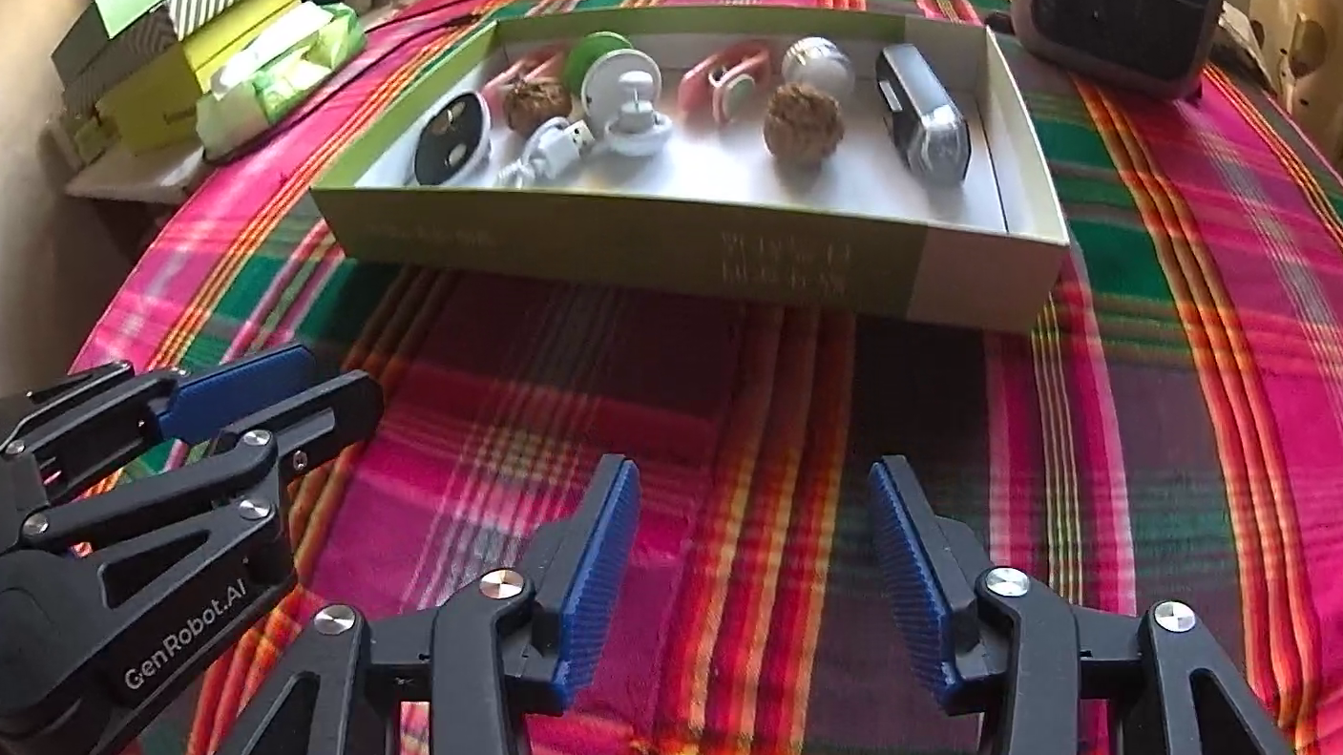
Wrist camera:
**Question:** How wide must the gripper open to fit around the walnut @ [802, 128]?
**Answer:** Best guess: 2.7 centimetres.

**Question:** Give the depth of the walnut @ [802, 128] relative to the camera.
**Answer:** Around 19.0 centimetres.

